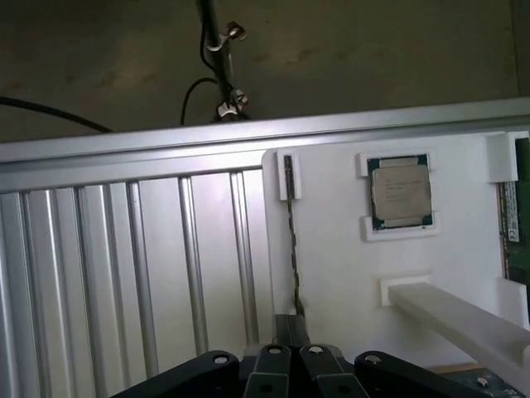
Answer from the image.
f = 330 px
3D distance between the silver CPU chip at (400,180) and the white bar at (495,342):
123mm.
breadth of the silver CPU chip:
43mm.
the white label vs the white bar at (495,342) nearer camera:
The white bar.
measured depth of the silver CPU chip:
235mm.
